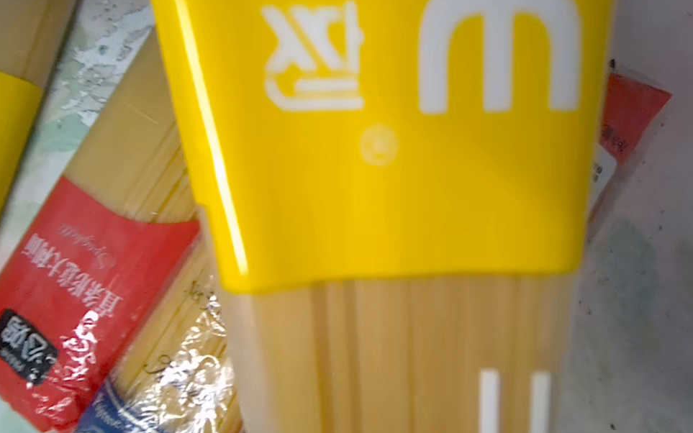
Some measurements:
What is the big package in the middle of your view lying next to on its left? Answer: A red-labelled pasta packet
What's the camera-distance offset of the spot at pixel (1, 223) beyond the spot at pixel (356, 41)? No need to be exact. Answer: 27 cm
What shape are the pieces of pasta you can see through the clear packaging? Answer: Long, thin, straight strands
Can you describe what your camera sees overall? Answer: Several packets of dry pasta lie on a pale, mottled surface. A large one with a yellow label and white lettering fills the middle, slightly blurred, with red-labelled packaging on both sides. Part of another yellow-labelled packet shows at the left edge, and some shiny clear wrapping with a blue part is at the bottom left.
